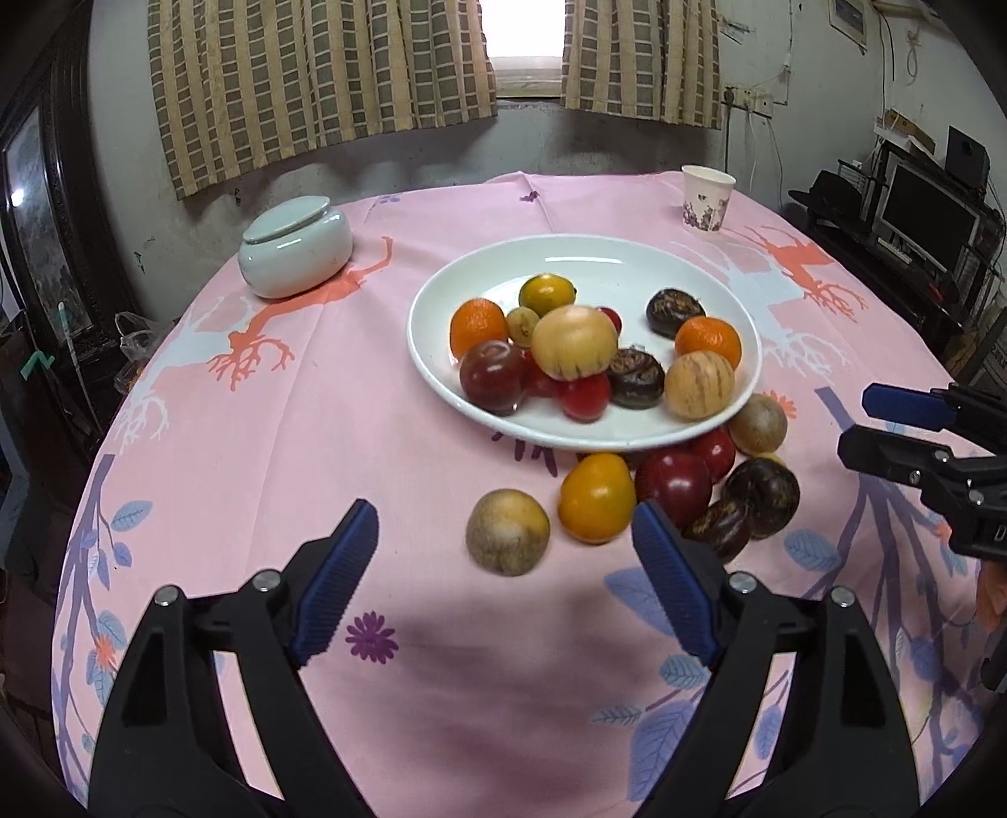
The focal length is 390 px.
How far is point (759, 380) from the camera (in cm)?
24.9
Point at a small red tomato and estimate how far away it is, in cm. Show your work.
Pixel: (585, 396)
Edges: (561, 406), (609, 394)
Apparent span = √((609 - 561)² + (406 - 394)²) = 49 px
Actual span ≈ 2.8 cm
Distance from the camera = focal length × actual span / apparent span = 390 × 2.8 / 49 = 22.3 cm
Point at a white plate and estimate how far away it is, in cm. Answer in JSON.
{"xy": [617, 274], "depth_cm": 33.7}
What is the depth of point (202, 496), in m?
0.194
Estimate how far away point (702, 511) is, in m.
0.162
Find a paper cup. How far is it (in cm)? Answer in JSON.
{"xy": [708, 189], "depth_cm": 36.8}
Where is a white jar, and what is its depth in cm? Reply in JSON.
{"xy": [299, 242], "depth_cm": 33.1}
